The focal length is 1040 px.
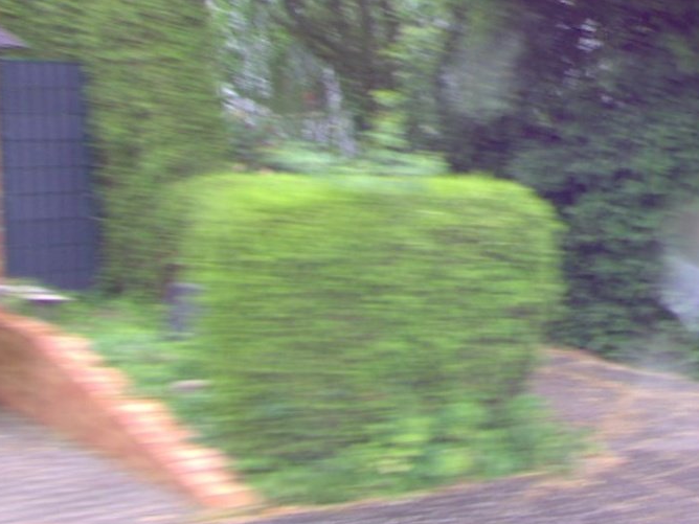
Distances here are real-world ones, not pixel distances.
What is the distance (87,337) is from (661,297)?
3.98 meters

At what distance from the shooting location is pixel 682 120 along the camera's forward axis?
6.70 meters

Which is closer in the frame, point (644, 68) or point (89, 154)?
point (644, 68)

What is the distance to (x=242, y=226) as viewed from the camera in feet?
14.7

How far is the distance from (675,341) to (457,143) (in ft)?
10.8

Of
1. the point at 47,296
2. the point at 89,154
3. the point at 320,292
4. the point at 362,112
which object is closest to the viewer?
the point at 320,292

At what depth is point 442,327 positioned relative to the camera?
4924mm

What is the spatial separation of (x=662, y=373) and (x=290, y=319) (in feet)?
11.9

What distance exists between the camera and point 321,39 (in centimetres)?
1038

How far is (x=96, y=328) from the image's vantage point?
6859mm

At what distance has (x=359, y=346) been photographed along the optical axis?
473 cm

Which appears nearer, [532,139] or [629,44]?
[629,44]

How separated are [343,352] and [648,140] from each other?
3387mm

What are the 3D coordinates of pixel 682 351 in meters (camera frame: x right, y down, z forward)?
(2.44, 0.64, 7.37)

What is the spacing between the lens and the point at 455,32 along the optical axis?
8.94 m

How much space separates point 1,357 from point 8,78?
232 cm

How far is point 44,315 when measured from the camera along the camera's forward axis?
25.2ft

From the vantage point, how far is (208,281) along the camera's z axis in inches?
185

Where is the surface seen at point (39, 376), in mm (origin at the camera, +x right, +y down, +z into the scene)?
(-1750, 630, 6627)

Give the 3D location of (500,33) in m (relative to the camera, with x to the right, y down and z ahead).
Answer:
(1.17, -1.69, 7.91)

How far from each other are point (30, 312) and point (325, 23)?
14.4 feet

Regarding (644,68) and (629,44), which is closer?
(644,68)

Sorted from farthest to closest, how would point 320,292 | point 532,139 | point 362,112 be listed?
point 362,112 → point 532,139 → point 320,292
